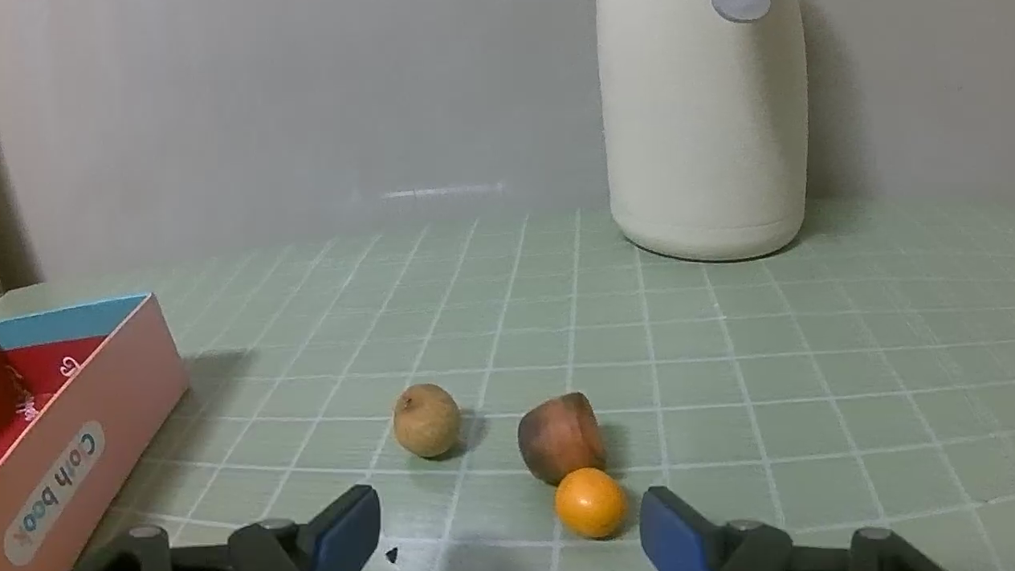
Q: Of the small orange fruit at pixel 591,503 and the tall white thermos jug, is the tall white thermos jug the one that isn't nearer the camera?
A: Yes
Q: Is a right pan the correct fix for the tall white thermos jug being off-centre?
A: Yes
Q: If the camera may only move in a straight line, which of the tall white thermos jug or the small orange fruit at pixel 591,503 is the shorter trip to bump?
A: The small orange fruit
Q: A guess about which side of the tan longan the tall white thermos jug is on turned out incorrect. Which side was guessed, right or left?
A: Left
